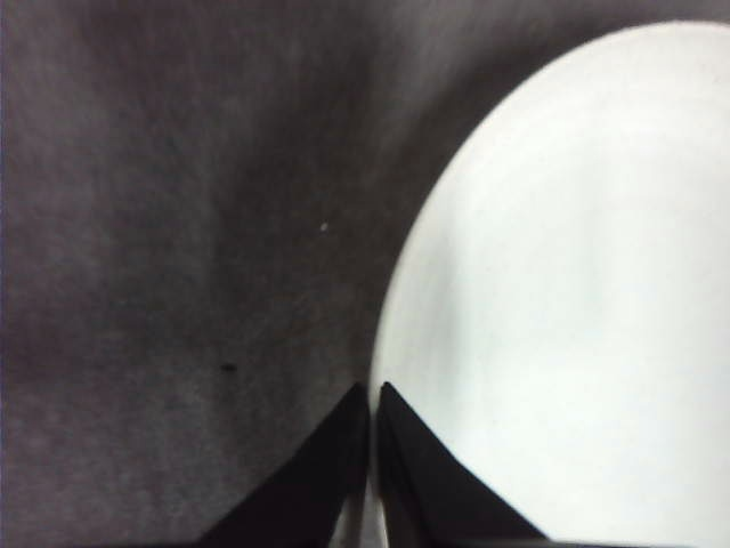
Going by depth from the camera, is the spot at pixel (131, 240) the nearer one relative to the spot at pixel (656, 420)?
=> Yes
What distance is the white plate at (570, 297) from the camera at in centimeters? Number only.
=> 15.8
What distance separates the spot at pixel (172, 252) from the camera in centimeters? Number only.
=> 14.4
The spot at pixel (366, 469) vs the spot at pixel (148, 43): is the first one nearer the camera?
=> Yes
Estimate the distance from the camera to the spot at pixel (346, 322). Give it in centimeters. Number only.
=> 15.5
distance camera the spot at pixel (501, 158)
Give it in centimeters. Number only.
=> 14.5
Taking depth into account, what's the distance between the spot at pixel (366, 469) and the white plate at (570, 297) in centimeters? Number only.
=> 8.6
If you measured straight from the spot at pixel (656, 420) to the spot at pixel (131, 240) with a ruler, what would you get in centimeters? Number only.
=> 16.7
